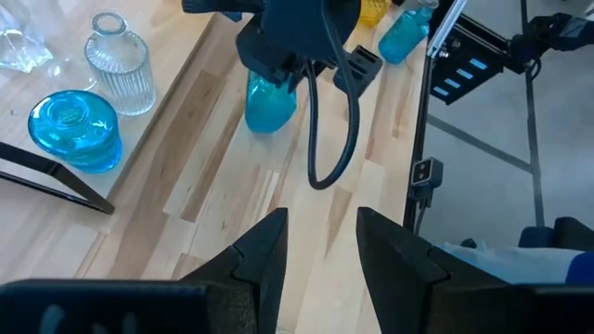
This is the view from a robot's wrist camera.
wrist image vertical delta from the gripper axis to the rounder blue vase at [72, 119] = Up: 0.6cm.
the rounder blue vase at [72, 119] side relative to gripper (left/right) = Left.
remaining end effector advance to the rounder blue vase at [72, 119] = 17.0cm.
